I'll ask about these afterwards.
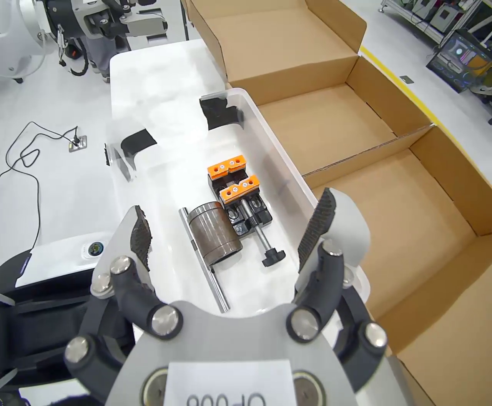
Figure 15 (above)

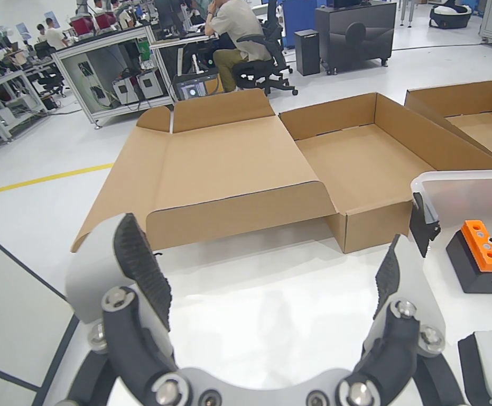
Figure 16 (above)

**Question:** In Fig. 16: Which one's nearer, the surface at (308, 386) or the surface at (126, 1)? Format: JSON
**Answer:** {"answer": "surface at (308, 386)"}

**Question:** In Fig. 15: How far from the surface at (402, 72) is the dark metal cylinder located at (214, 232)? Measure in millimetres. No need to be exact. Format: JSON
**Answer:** {"answer_mm": 2635}

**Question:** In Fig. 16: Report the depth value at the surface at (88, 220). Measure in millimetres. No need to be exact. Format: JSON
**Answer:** {"answer_mm": 278}

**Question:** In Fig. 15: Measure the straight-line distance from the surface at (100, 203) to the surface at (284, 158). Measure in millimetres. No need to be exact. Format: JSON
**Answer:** {"answer_mm": 1156}

